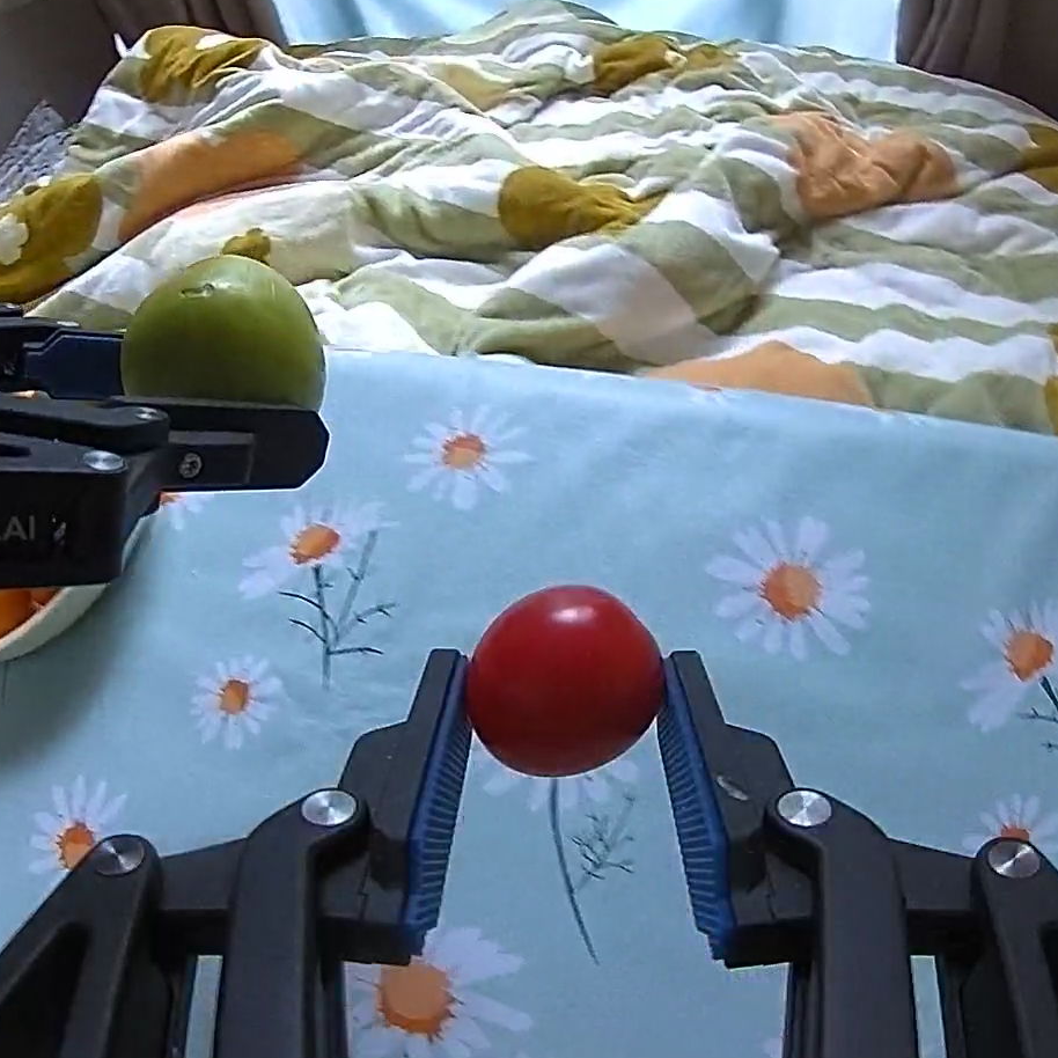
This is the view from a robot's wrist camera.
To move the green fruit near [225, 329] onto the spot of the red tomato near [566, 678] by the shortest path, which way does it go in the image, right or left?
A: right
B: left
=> A
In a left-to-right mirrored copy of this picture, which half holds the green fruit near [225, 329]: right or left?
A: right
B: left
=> A
